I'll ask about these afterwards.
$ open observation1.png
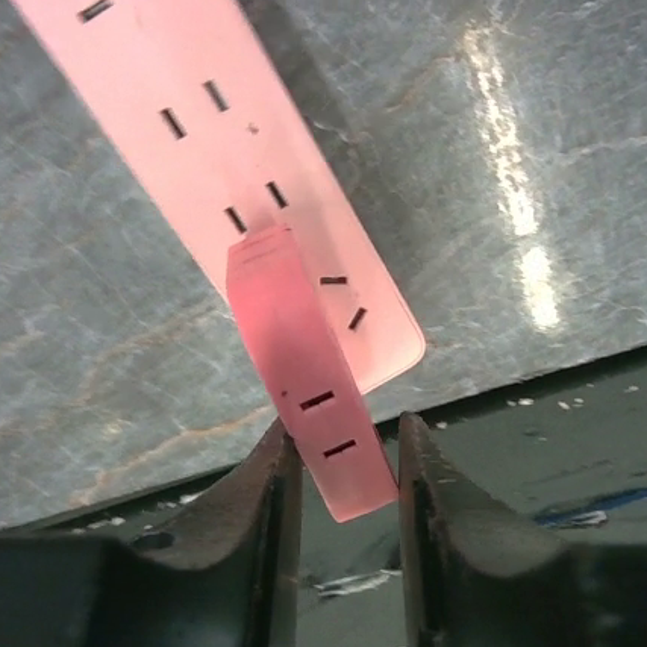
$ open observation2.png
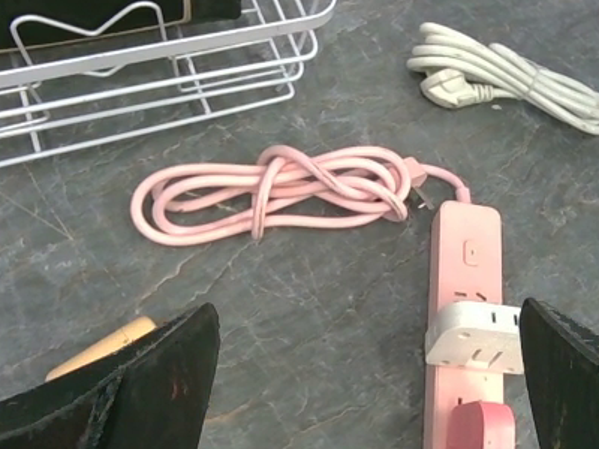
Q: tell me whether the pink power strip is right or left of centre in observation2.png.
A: right
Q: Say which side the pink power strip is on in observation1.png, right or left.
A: left
